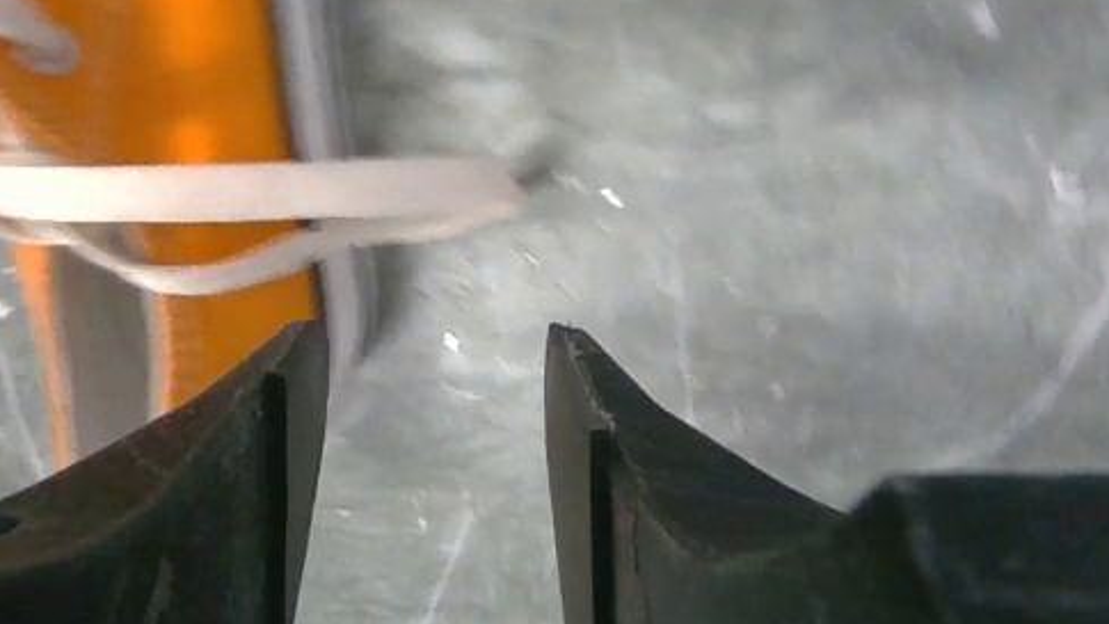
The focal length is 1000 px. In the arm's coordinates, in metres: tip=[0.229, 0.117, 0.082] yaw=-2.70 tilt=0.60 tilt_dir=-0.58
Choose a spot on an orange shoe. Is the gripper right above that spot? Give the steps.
Orange shoe: pixel (122, 21)
Spot straight below the gripper: (571, 184)
Gap right in the image ≈ -0.075 m
Gap up in the image ≈ 0.040 m
Image right, in the arm's axes = (cos(yaw), sin(yaw)) = (cos(-2.70), sin(-2.70)) = (-0.904, -0.427)
Image up, in the arm's axes = (-sin(yaw), cos(yaw)) = (0.427, -0.904)
Move = gap right × image right + gap up × image up = -0.075 × (-0.904, -0.427) + 0.040 × (0.427, -0.904) = (0.085, -0.004) m
Target = tip + move = (0.229, 0.117) + (0.085, -0.004) = (0.314, 0.113) m
Distance to move = √(0.085² + (-0.004)²) = 0.085 m
Lined up (within 0.02 m)? 0.085 ≥ 0.02, so no
